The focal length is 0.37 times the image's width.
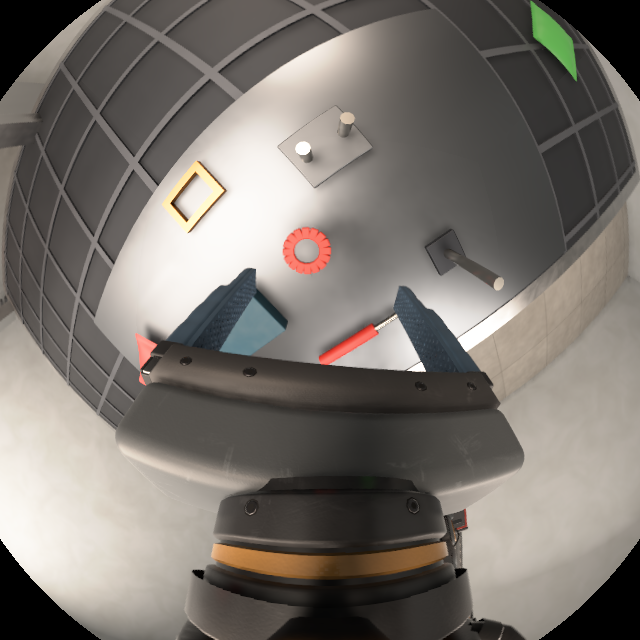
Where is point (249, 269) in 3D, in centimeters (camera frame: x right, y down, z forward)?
(-6.1, -4.3, 19.1)

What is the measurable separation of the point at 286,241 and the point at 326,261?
0.06m

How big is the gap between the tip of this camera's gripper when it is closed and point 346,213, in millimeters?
157

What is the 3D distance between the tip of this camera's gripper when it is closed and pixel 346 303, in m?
0.17

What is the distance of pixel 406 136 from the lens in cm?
24.0

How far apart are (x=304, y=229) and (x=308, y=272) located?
0.210 feet

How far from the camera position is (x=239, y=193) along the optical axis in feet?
0.94

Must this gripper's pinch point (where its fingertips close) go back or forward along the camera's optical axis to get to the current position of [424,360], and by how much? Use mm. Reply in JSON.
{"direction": "back", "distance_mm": 66}

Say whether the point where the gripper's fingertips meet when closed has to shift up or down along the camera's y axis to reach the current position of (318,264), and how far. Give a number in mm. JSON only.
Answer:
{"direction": "up", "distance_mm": 52}

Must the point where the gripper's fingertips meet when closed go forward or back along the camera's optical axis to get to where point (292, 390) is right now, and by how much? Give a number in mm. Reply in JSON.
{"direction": "back", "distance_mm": 138}

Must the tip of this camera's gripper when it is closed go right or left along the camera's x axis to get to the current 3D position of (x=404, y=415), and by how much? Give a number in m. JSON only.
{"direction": "right", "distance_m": 0.019}

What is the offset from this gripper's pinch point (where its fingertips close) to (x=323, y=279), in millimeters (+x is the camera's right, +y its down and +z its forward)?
(-1, -33, 146)

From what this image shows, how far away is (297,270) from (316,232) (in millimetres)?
63

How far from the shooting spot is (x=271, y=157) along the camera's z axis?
263mm

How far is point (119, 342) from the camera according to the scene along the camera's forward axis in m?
0.43

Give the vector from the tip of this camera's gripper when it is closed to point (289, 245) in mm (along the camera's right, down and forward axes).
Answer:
(-50, -78, 113)

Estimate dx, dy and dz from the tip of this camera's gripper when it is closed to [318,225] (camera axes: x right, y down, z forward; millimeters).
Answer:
(-9, -105, 106)

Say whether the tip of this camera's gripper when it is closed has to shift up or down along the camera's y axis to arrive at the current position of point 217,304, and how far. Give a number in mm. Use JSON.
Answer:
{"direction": "down", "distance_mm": 19}

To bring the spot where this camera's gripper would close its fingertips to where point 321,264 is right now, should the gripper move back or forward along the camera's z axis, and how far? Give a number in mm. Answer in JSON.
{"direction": "forward", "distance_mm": 126}

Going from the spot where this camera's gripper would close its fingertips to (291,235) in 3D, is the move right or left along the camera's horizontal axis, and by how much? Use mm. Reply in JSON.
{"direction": "left", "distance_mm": 46}
